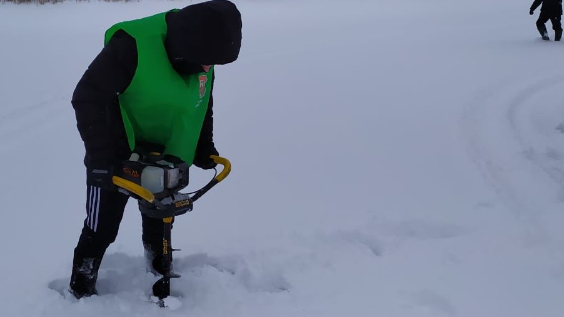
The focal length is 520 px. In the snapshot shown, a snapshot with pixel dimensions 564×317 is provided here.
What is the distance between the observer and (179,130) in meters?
1.90

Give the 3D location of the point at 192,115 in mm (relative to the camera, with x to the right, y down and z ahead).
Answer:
(-342, -164, 1939)

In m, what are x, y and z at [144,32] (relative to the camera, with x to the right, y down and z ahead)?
(-0.46, -0.42, 1.70)

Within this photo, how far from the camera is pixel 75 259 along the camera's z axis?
2.05 meters

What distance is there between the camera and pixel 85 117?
1686mm

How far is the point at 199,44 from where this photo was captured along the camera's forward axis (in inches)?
65.0

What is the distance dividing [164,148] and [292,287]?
89 cm

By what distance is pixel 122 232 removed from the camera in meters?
2.70

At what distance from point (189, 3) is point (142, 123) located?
11.6 m

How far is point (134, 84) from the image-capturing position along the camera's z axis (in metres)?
1.73

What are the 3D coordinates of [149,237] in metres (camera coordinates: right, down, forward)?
(-0.61, 0.37, 2.33)

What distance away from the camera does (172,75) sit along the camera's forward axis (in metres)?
1.77

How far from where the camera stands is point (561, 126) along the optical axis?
4.38 m

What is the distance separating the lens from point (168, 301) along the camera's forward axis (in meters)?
2.10

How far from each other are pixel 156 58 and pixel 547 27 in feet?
35.9
